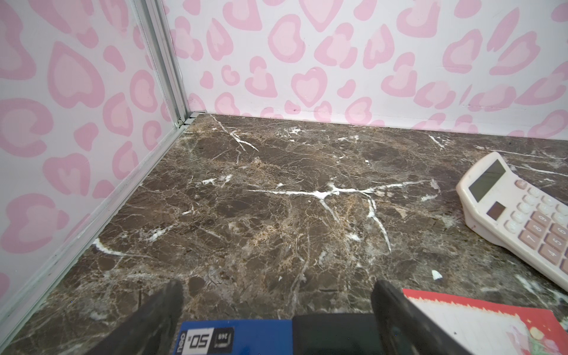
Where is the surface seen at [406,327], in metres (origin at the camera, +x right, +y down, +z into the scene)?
(0.047, 0.051, 0.072)

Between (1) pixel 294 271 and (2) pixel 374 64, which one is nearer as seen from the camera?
(1) pixel 294 271

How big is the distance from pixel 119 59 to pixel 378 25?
1.439 ft

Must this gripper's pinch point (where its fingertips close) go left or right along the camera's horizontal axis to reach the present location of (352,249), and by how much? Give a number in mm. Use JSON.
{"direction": "right", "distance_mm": 85}

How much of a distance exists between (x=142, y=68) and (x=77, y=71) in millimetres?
122

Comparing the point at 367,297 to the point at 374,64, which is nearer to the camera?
the point at 367,297

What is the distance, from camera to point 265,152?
0.342m

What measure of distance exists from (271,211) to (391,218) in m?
0.150

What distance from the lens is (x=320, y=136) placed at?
0.381m

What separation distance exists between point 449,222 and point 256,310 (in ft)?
0.814

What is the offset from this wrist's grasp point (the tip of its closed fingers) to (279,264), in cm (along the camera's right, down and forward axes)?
(0.4, 3.4, 11.2)

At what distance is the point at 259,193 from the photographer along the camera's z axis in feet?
0.903

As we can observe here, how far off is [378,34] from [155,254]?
46.1 centimetres

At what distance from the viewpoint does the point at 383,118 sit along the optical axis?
0.439 m

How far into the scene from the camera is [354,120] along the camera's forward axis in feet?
1.430

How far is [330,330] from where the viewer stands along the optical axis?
12.2cm

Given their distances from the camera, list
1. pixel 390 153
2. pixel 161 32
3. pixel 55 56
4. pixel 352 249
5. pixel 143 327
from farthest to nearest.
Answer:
pixel 161 32
pixel 390 153
pixel 55 56
pixel 352 249
pixel 143 327

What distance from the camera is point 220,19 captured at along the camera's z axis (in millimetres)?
365

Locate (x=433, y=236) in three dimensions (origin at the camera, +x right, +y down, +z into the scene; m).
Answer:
(0.184, 0.065, 0.231)

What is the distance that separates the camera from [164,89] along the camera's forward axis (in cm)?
42.5

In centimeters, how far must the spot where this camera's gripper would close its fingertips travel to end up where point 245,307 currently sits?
10.6

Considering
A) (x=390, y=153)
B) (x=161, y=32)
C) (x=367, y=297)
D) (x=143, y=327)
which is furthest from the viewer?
(x=161, y=32)

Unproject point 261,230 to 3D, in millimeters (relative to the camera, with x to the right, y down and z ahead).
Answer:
(-18, 58, 235)

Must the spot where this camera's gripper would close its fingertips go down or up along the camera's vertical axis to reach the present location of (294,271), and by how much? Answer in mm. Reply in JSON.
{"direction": "down", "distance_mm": 39}

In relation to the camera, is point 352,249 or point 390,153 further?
point 390,153

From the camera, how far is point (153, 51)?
0.382m

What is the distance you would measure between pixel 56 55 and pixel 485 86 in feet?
2.234
